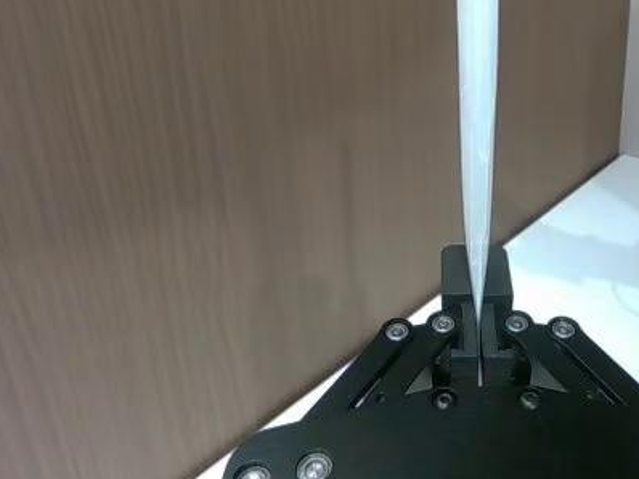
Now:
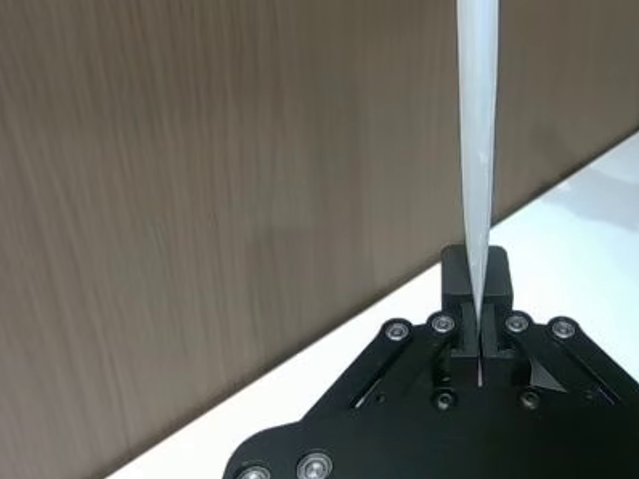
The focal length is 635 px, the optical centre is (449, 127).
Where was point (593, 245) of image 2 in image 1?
[539, 300]
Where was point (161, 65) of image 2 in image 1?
[107, 188]
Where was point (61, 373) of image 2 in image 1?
[25, 475]
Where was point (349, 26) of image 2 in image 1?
[284, 129]
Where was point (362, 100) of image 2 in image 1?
[302, 191]
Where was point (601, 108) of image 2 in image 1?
[547, 164]
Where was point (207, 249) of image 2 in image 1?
[162, 344]
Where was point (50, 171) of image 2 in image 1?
[8, 294]
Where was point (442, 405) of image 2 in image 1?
on the gripper
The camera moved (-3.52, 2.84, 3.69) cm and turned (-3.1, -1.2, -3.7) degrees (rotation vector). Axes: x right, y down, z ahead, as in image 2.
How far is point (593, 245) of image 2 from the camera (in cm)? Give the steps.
Match in image 1: (539, 300)
Lens distortion: small
With the camera's turn undone = (539, 300) rotated by (3.1, 1.2, 3.7) degrees = (541, 270)
Shift in x = 541 - 593 = -52 px
Pixels from centre = 541 - 449 = 92 px
Depth = (focal length · move right - pixels from centre · move ahead) / shift = (635 · (-3.52) - 92 · 3.69) / (-52) = (-2235.2 - 339.48) / (-52) = -2574.68 / (-52) = 49.5 cm
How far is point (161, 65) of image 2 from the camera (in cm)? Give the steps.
Match in image 1: (107, 188)
Lens distortion: small
With the camera's turn undone = (107, 188) rotated by (3.1, 1.2, 3.7) degrees = (123, 132)
Shift in y = 132 - 65 = 67 px
Pixels from centre = 132 - 127 = 5 px
Depth = (focal length · move down - pixels from centre · move ahead) / shift = (635 · 2.84 - 5 · 3.69) / 67 = (1803.4 - 18.45) / 67 = 1784.95 / 67 = 26.6 cm
